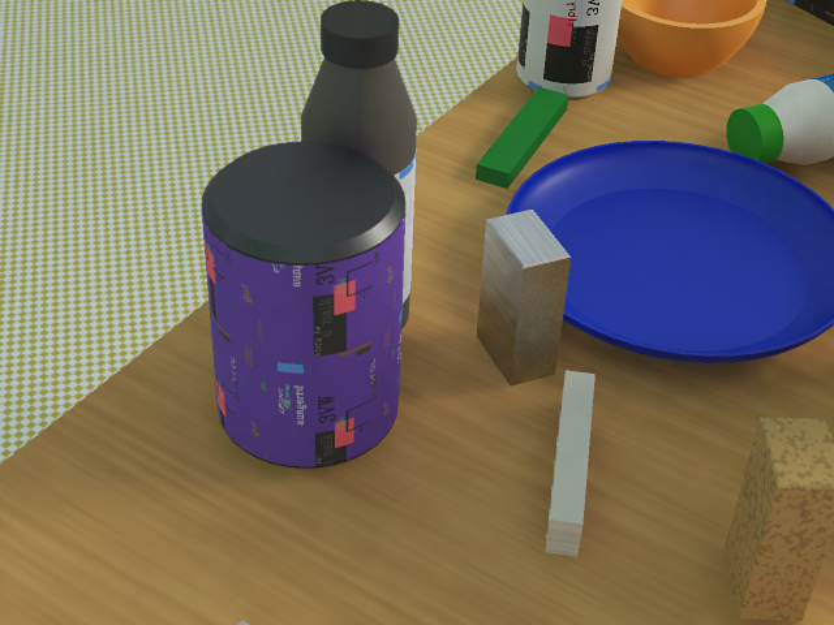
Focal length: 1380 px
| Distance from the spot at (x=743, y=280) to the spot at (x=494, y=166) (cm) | 14 |
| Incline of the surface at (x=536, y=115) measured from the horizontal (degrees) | 0 |
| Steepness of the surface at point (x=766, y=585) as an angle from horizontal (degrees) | 90 |
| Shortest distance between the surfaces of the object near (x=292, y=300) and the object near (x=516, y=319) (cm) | 5 |
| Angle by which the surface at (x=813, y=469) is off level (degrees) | 0 |
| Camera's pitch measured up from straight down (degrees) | 50 |
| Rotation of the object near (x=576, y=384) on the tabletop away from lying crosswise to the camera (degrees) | 81 |
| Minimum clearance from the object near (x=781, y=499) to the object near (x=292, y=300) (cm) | 14 |
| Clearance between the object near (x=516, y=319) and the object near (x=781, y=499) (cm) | 11 |
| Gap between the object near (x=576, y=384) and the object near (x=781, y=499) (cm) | 5 |
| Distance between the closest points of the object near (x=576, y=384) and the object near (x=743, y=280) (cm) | 2 |
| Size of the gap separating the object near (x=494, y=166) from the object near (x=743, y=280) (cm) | 2 |
